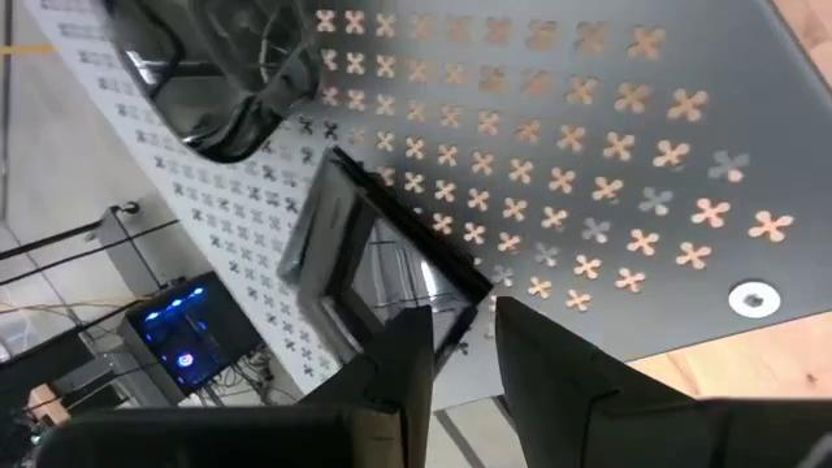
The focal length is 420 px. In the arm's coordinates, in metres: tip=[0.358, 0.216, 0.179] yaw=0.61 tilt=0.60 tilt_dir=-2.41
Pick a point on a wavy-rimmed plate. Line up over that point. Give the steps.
Wavy-rimmed plate: pixel (221, 91)
Where the gripper would land: (499, 273)
Error right in the picture ≈ -0.075 m
Error up in the picture ≈ 0.051 m
Picture right, in the arm's axes = (cos(yaw), sin(yaw)) = (cos(0.61), sin(0.61)) = (0.820, 0.573)
Picture up, in the arm's axes = (-sin(yaw), cos(yaw)) = (-0.573, 0.820)
Move = error right × picture right + error up × picture up = -0.075 × (0.820, 0.573) + 0.051 × (-0.573, 0.820) = (-0.091, -0.001) m
New position = tip + move = (0.358, 0.216) + (-0.091, -0.001) = (0.267, 0.215) m
Length of the move = √((-0.091)² + (-0.001)²) = 0.091 m
Lined up to begin with (within 0.02 m)? 0.091 ≥ 0.02, so no
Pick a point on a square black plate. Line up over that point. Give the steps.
Square black plate: pixel (371, 265)
Where the gripper would land: (499, 273)
Error right in the picture ≈ -0.044 m
Error up in the picture ≈ -0.007 m
Picture right, in the arm's axes = (cos(yaw), sin(yaw)) = (cos(0.61), sin(0.61)) = (0.820, 0.573)
Picture up, in the arm's axes = (-sin(yaw), cos(yaw)) = (-0.573, 0.820)
Move = error right × picture right + error up × picture up = -0.044 × (0.820, 0.573) + (-0.007) × (-0.573, 0.820) = (-0.032, -0.031) m
New position = tip + move = (0.358, 0.216) + (-0.032, -0.031) = (0.326, 0.185) m
Length of the move = √((-0.032)² + (-0.031)²) = 0.045 m
Lined up to begin with (within 0.02 m)? 0.045 ≥ 0.02, so no
